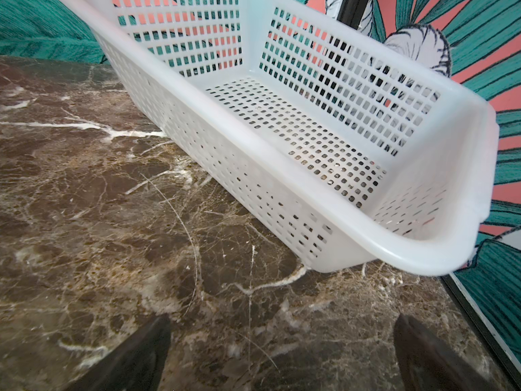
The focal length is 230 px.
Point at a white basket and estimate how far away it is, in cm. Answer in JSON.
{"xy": [349, 144], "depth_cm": 31.7}
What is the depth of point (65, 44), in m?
0.32
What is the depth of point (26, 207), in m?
0.17
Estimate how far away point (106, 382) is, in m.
0.06
